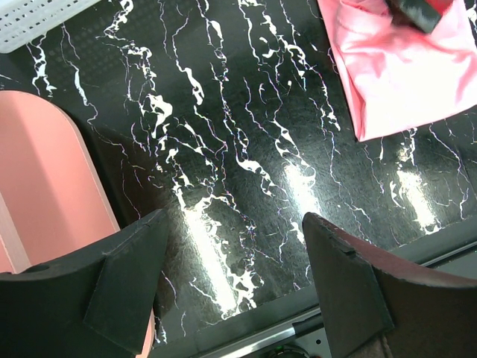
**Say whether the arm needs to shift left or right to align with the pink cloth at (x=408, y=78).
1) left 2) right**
2) right

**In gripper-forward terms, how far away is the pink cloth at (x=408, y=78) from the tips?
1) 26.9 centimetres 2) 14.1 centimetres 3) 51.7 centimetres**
1) 26.9 centimetres

